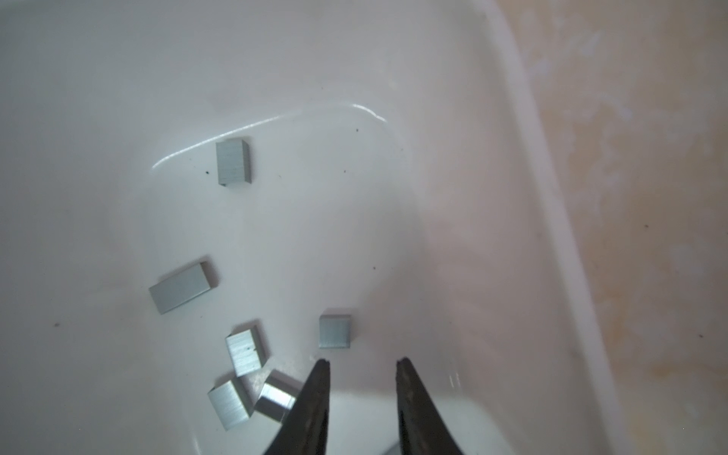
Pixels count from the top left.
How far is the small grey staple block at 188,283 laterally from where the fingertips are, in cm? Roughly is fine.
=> 8 centimetres left, approximately.
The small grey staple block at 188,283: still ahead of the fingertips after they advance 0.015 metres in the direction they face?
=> Yes
